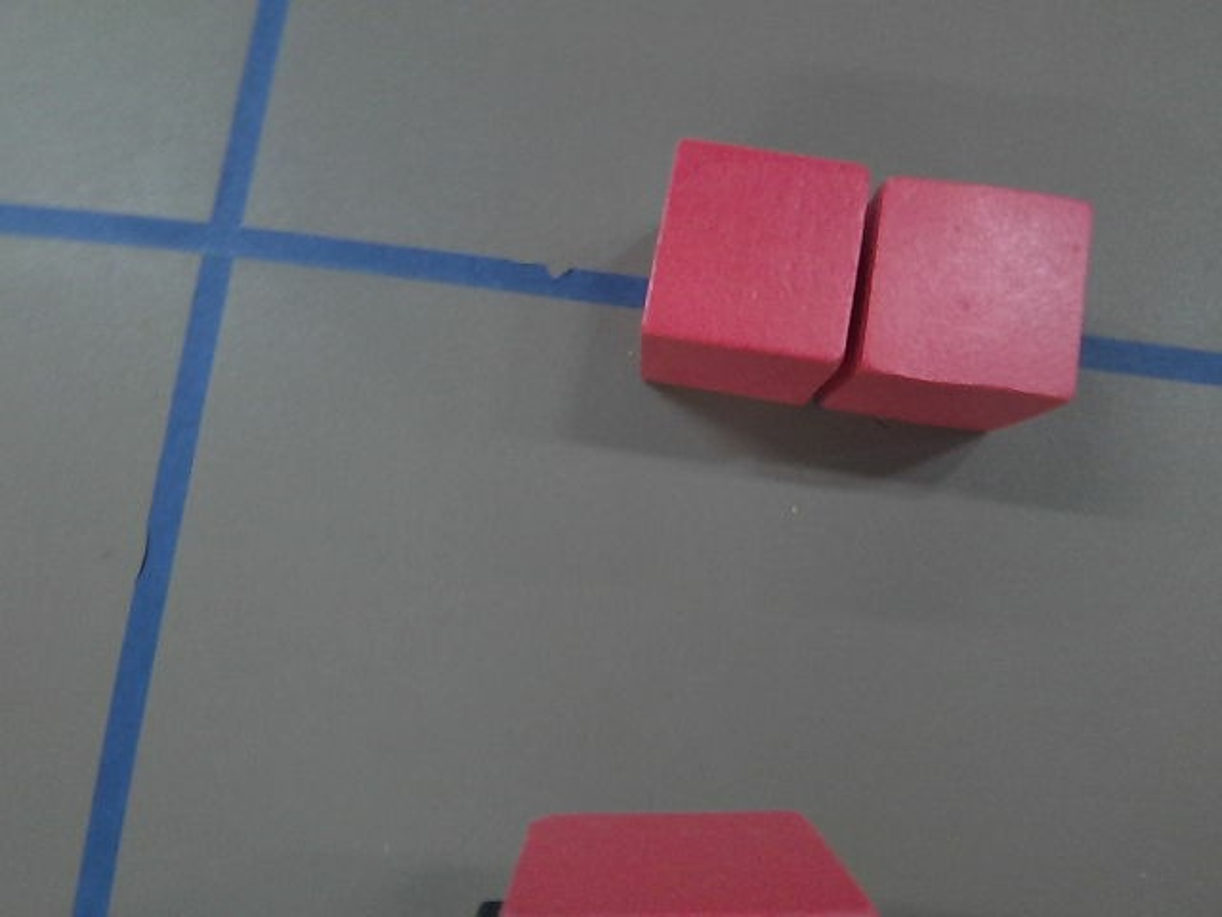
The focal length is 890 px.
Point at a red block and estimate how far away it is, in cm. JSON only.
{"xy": [749, 304], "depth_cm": 21.5}
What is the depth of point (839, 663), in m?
0.250
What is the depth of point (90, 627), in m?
0.258
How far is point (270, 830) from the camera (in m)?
0.250
